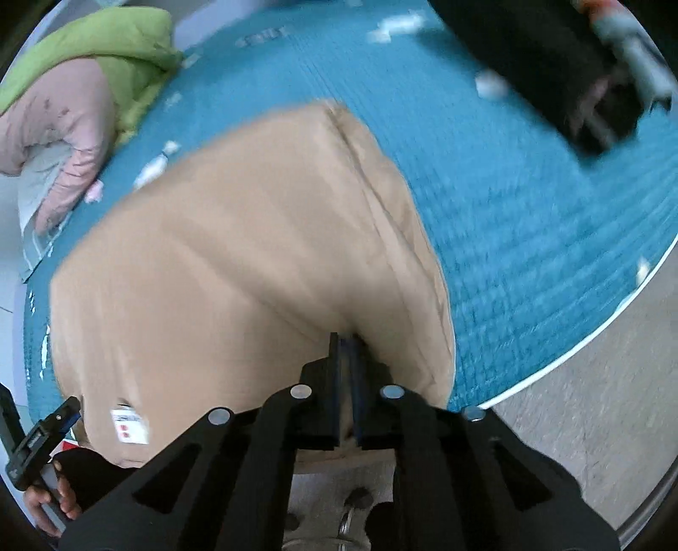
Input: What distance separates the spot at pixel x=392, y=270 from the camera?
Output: 4.6 inches
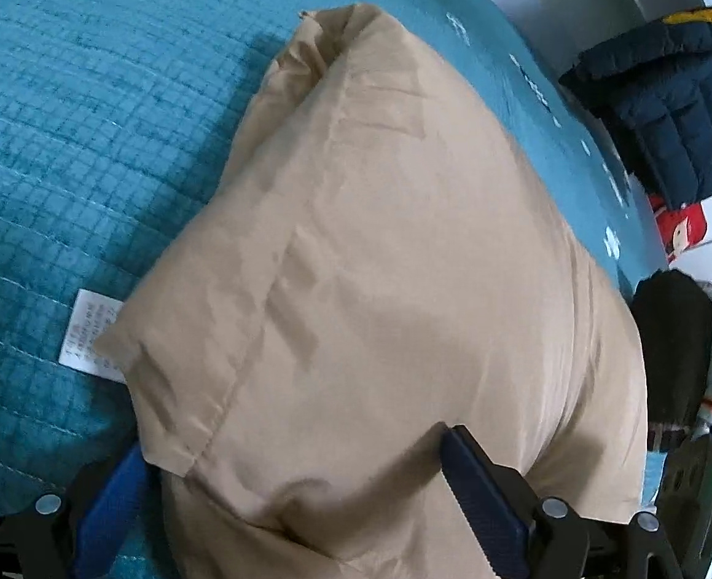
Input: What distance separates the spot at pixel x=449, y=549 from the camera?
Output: 4.2 inches
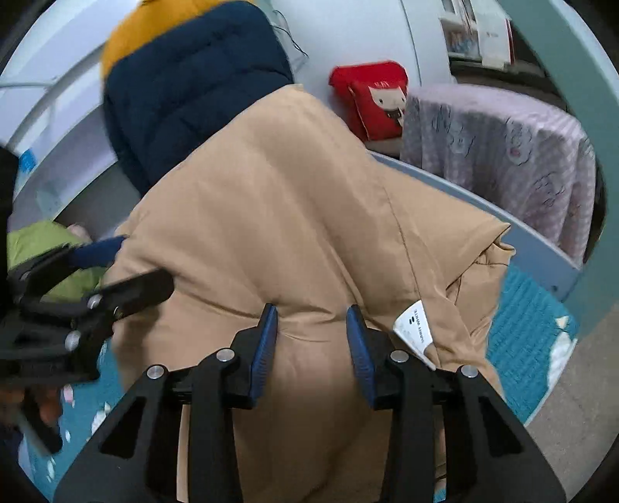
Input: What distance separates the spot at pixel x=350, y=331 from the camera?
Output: 4.2 inches
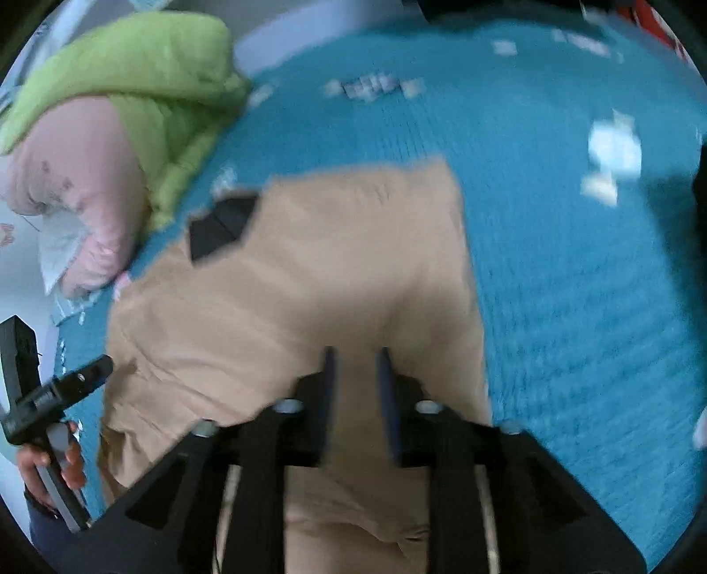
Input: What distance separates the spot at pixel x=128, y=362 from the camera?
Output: 8.3 inches
